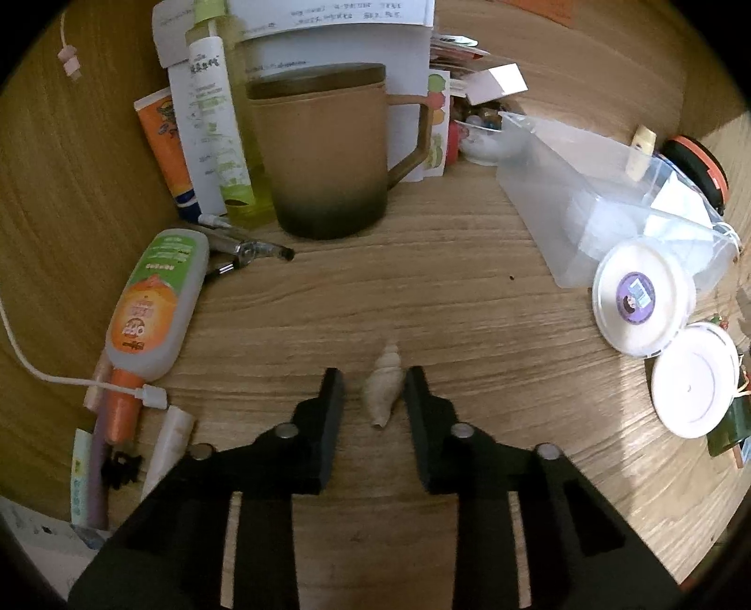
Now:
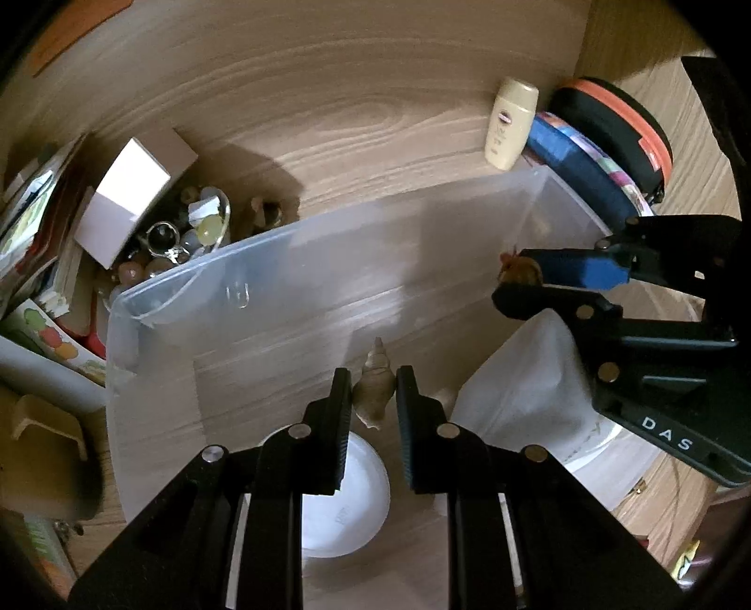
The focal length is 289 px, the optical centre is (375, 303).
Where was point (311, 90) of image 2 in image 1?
[557, 94]
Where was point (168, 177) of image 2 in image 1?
[525, 88]
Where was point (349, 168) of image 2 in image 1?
hidden
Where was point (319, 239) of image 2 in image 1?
[588, 141]
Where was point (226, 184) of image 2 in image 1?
hidden
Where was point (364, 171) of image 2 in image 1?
hidden
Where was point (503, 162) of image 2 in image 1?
[635, 175]
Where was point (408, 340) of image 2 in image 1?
hidden
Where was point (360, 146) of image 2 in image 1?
hidden
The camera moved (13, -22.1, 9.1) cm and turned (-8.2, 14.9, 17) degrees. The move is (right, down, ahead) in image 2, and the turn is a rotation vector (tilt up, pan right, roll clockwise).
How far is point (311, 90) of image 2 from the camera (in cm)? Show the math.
Same point in image 1: (557, 94)
Lens distortion: too large to triangulate
Depth ≈ 16.6 cm
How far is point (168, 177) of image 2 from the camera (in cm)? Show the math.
Same point in image 1: (525, 88)
Lens distortion: too large to triangulate
Depth ≈ 10.6 cm
